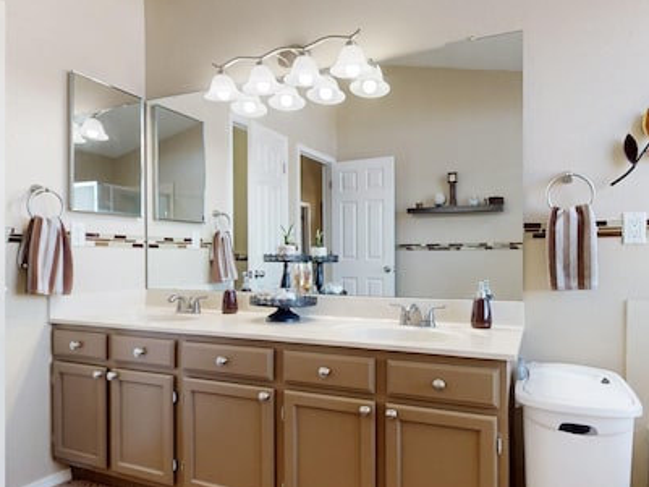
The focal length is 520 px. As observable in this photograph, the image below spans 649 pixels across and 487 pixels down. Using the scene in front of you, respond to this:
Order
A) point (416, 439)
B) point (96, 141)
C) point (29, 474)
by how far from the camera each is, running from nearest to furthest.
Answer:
1. point (416, 439)
2. point (29, 474)
3. point (96, 141)

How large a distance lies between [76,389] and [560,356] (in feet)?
6.73

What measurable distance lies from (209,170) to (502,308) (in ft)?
5.24

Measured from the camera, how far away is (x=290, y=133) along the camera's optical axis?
2604mm

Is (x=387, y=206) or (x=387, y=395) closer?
(x=387, y=395)

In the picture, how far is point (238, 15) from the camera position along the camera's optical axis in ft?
8.86

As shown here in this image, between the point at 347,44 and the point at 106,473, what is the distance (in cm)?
224

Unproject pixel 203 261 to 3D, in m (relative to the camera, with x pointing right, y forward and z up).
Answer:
(-0.66, 2.78, -0.10)

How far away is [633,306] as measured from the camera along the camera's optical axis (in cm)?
206

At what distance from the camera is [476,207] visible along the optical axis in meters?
2.27

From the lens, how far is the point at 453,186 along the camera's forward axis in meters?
2.31

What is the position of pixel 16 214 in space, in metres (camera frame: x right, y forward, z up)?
(-1.37, 2.16, 0.13)

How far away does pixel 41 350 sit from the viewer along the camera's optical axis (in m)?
2.28

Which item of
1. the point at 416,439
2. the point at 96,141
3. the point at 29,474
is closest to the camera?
the point at 416,439

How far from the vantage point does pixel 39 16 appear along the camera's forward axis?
2.31 m

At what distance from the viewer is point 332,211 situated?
98.5 inches

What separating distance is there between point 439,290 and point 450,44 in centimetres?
104

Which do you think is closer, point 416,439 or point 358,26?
point 416,439

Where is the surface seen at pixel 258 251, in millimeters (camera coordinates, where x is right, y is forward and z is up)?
(-348, 2663, -42)

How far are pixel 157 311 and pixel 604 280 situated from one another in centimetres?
202

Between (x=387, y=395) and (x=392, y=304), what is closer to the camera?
(x=387, y=395)

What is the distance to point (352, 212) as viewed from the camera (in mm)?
2464

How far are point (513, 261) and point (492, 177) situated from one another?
351mm
